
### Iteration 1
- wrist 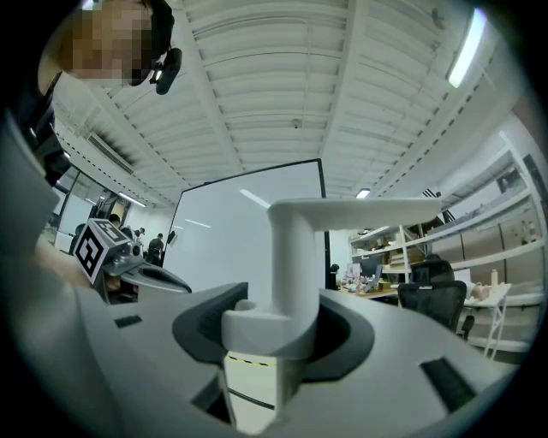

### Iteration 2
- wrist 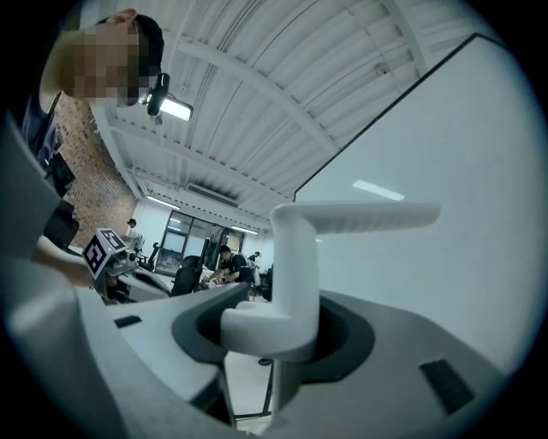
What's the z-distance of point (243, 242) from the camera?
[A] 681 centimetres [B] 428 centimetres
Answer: [B] 428 centimetres
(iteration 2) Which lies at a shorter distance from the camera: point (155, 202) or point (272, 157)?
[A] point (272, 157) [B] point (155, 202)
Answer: [A] point (272, 157)
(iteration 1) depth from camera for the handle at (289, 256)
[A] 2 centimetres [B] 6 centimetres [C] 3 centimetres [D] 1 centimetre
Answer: [B] 6 centimetres
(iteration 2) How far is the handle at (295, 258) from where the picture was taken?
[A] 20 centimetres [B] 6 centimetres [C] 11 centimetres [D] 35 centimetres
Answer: [B] 6 centimetres
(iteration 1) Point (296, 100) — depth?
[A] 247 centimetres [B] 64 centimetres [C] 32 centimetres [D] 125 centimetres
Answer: [D] 125 centimetres
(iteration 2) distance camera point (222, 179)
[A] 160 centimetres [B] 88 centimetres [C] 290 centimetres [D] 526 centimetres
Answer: [C] 290 centimetres
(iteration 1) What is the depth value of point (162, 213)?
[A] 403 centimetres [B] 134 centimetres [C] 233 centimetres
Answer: [A] 403 centimetres
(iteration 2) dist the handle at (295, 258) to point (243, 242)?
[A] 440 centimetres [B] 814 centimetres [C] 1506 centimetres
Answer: [A] 440 centimetres
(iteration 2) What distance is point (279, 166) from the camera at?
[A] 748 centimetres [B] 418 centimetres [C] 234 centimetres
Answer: [C] 234 centimetres
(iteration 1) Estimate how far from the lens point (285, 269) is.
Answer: 6 centimetres
